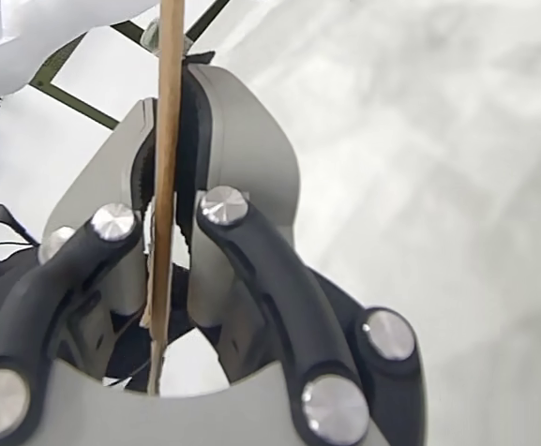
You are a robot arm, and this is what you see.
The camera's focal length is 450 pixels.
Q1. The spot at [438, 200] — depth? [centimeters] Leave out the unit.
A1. 28.9

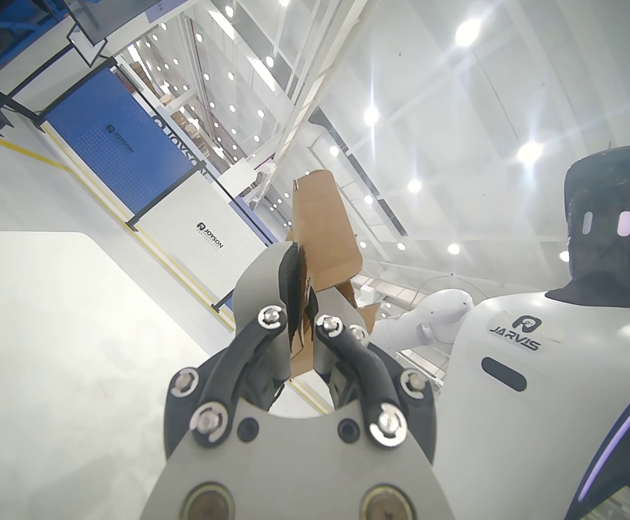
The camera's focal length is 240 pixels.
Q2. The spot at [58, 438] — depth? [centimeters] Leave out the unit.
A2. 22.2

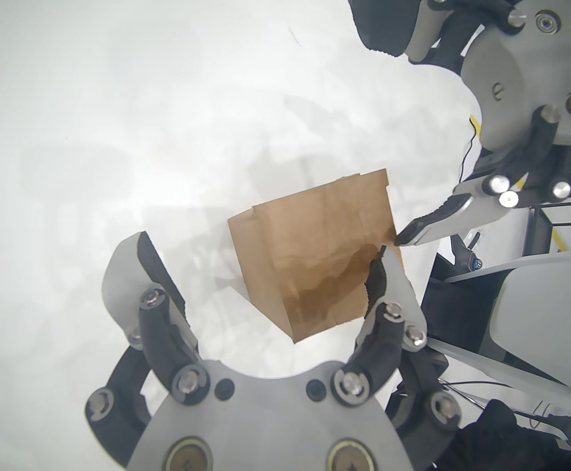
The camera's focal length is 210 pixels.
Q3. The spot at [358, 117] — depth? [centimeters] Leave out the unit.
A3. 24.1

